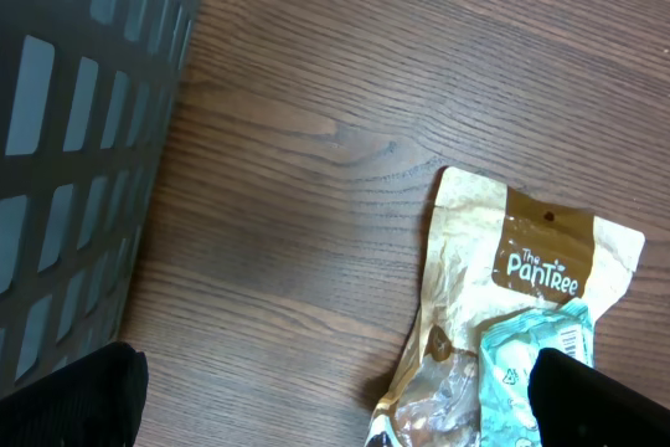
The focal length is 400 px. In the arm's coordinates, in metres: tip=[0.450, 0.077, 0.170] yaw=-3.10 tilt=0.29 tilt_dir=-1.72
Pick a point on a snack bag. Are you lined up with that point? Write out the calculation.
Snack bag: pixel (524, 253)
Going straight down, the gripper lands at: (316, 231)
Gap right in the image ≈ 0.129 m
Gap up in the image ≈ -0.010 m
Image right, in the arm's axes = (cos(yaw), sin(yaw)) = (cos(-3.10), sin(-3.10)) = (-0.999, -0.042)
Image up, in the arm's axes = (-sin(yaw), cos(yaw)) = (0.042, -0.999)
Move = gap right × image right + gap up × image up = 0.129 × (-0.999, -0.042) + (-0.010) × (0.042, -0.999) = (-0.129, 0.005) m
New position = tip + move = (0.450, 0.077) + (-0.129, 0.005) = (0.321, 0.082) m
Distance to move = √((-0.129)² + 0.005²) = 0.129 m
Lined up (within 0.02 m)? 0.129 ≥ 0.02, so no
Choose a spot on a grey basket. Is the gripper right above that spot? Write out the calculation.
Grey basket: pixel (58, 68)
Going straight down, the gripper lands at: (316, 231)
Gap right in the image ≈ -0.074 m
Gap up in the image ≈ 0.072 m
Image right, in the arm's axes = (cos(yaw), sin(yaw)) = (cos(-3.10), sin(-3.10)) = (-0.999, -0.042)
Image up, in the arm's axes = (-sin(yaw), cos(yaw)) = (0.042, -0.999)
Move = gap right × image right + gap up × image up = -0.074 × (-0.999, -0.042) + 0.072 × (0.042, -0.999) = (0.077, -0.069) m
New position = tip + move = (0.450, 0.077) + (0.077, -0.069) = (0.527, 0.008) m
Distance to move = √(0.077² + (-0.069)²) = 0.103 m
Lined up (within 0.02 m)? 0.103 ≥ 0.02, so no
